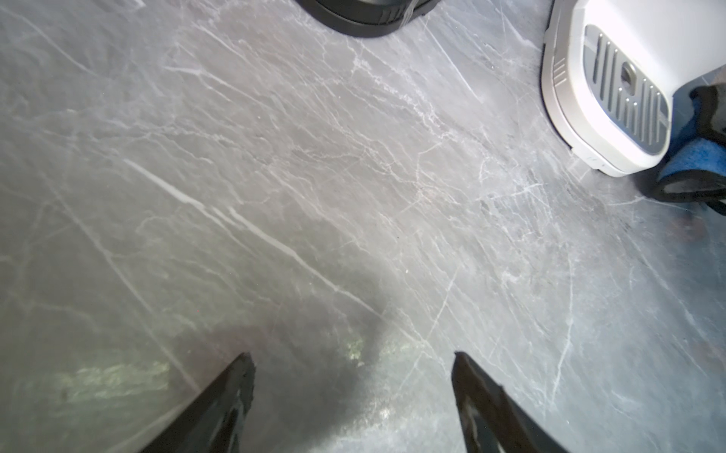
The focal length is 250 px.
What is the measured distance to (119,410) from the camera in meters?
0.087

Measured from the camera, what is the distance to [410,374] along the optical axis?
0.125 meters

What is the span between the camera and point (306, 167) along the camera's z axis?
0.123m

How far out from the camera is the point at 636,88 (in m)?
0.213

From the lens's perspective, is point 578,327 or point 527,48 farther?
point 527,48

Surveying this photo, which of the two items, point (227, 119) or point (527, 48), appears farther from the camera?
point (527, 48)

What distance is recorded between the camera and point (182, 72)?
0.111 metres

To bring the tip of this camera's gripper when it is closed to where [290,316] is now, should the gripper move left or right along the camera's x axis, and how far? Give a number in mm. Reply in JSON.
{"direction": "left", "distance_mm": 29}

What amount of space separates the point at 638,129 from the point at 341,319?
262 mm

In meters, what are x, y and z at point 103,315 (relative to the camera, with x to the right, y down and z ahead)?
(-0.090, 0.031, 0.090)

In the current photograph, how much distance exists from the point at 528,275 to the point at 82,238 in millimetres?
222

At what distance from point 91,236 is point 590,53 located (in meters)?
0.330

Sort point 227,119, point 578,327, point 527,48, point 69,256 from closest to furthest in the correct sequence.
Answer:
point 69,256 < point 227,119 < point 578,327 < point 527,48

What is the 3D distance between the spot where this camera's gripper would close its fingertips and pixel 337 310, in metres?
0.027

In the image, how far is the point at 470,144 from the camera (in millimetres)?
162

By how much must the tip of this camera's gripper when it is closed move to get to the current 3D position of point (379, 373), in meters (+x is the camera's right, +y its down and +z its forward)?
(0.011, 0.016, 0.024)

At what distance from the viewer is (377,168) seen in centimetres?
13.6

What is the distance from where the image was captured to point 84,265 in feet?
0.295

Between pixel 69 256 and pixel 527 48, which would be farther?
pixel 527 48

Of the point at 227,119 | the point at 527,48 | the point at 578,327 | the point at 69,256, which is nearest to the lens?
the point at 69,256

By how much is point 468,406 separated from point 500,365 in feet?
0.255

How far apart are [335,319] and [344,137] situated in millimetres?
85

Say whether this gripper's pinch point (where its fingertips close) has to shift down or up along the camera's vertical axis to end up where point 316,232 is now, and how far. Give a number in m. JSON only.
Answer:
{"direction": "up", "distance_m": 0.046}

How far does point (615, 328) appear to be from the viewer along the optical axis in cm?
18.3

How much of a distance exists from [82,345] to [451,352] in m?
0.154

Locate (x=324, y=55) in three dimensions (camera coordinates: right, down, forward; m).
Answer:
(-0.017, -0.084, 0.136)

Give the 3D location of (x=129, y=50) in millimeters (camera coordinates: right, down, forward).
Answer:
(-94, -67, 105)
